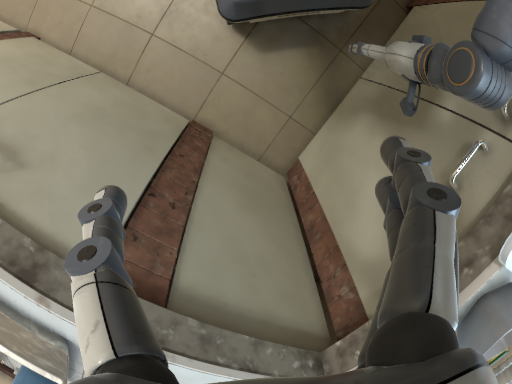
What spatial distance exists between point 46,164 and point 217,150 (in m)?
0.598

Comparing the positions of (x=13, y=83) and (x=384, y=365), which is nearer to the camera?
(x=384, y=365)

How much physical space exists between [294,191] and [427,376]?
3.128 ft

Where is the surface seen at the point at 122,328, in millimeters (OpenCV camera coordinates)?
(-32, 33, 52)

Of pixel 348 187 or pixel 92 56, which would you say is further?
pixel 92 56

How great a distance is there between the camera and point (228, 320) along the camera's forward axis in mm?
385

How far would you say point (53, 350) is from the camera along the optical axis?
24.8cm

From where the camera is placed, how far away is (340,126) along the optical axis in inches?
32.65

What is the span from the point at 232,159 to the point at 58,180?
62.1cm

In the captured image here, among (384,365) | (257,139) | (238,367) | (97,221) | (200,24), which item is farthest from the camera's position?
(257,139)

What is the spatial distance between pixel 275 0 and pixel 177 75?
46.7 centimetres

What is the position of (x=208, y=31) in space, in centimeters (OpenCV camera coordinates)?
(-16.9, -57.1, 81.4)

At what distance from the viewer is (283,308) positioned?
48.0 centimetres

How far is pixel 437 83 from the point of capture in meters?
0.240

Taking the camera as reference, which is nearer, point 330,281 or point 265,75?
point 330,281

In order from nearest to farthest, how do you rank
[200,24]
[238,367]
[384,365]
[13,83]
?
[384,365], [238,367], [13,83], [200,24]

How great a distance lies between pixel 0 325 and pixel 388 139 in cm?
52.4

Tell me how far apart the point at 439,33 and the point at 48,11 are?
1423mm

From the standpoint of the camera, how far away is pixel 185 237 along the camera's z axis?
0.479 m

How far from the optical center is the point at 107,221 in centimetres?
9.7

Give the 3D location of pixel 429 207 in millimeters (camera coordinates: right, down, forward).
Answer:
(50, 4, 65)

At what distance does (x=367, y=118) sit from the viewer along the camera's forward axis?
70.6 cm

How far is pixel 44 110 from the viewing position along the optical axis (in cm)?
44.5
